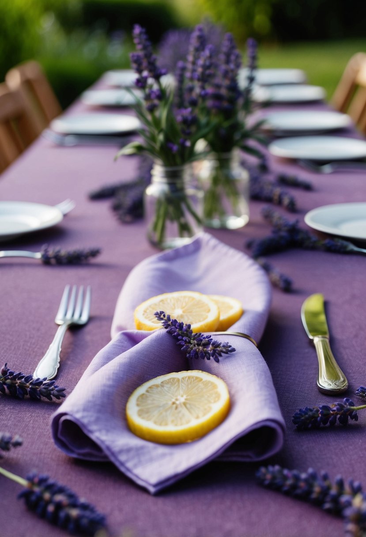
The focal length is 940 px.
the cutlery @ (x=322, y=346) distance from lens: 73.1 centimetres.
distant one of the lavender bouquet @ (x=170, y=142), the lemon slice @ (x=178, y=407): The lavender bouquet.
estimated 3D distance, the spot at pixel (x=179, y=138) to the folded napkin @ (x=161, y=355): 32.2 centimetres.
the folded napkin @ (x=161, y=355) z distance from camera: 66.5 centimetres.
